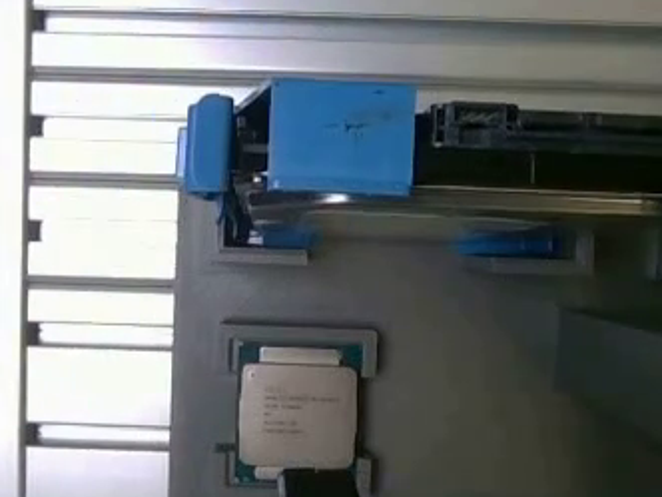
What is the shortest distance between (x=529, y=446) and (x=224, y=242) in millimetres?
141

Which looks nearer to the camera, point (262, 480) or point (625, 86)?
point (262, 480)

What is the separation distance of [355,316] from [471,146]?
15.3 centimetres

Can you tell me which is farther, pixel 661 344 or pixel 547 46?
pixel 547 46

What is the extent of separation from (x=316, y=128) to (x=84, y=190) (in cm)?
18.2

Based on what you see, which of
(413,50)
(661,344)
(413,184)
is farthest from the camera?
(413,50)

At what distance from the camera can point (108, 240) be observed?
0.298 meters

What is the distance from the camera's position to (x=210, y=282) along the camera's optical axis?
29.1 centimetres

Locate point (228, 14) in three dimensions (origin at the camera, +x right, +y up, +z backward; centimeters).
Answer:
(-4.0, 8.9, -30.1)

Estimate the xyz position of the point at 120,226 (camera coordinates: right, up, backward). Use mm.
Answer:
(-82, 8, -299)

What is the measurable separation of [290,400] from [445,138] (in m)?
0.157

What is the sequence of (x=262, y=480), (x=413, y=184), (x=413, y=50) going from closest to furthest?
(x=413, y=184) < (x=262, y=480) < (x=413, y=50)

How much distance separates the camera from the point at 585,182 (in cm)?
15.2

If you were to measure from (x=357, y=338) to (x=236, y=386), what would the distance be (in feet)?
0.160

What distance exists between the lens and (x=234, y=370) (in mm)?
284

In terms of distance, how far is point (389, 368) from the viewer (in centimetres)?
29.7

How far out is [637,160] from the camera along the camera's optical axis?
0.498ft

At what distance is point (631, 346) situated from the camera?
9.52 inches

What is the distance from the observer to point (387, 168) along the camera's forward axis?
0.141m

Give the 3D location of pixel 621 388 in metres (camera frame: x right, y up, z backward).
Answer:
(0.088, -0.043, -0.248)

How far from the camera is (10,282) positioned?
295 millimetres

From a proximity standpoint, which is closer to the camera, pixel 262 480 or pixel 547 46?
pixel 262 480

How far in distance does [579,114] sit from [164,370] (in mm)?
198
